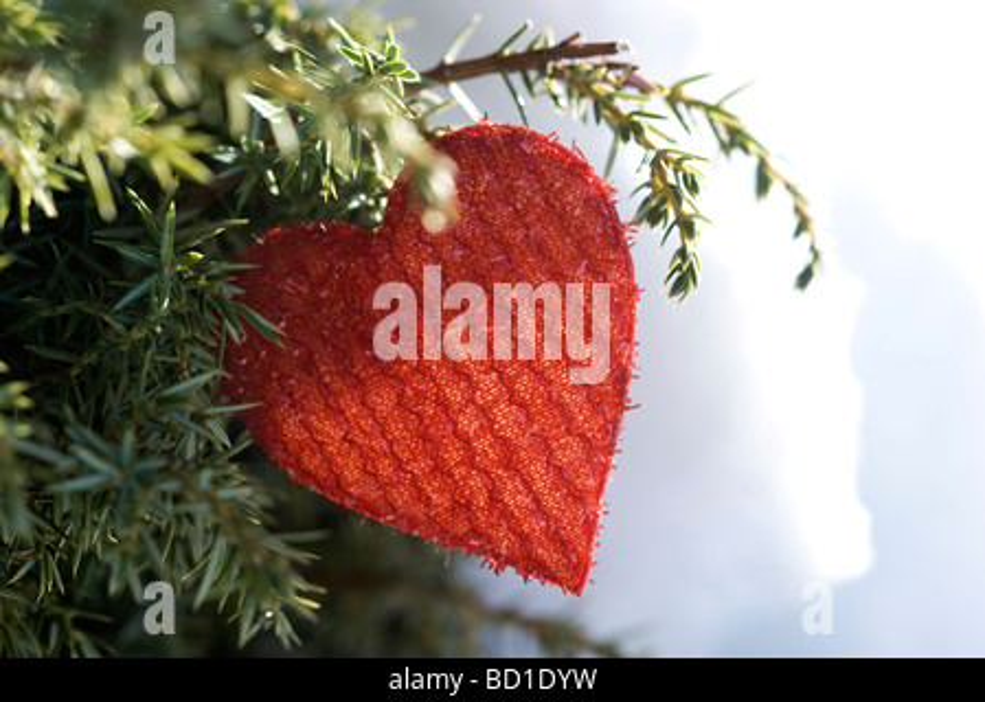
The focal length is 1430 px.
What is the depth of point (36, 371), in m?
0.229
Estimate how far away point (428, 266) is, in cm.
23.4
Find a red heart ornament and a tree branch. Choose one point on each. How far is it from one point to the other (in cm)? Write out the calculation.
Red heart ornament: pixel (457, 356), depth ≈ 23.6 cm
Tree branch: pixel (521, 60), depth ≈ 24.8 cm
Offset across the image ≈ 5.3 cm
Depth offset = 24.8 − 23.6 = 1.2 cm
Distance = √(offset across the image² + depth offset²) = √(5.3² + 1.2²) = 5.4 cm
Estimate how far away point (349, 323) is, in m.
0.238
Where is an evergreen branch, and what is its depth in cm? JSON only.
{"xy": [641, 130], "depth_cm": 24.4}
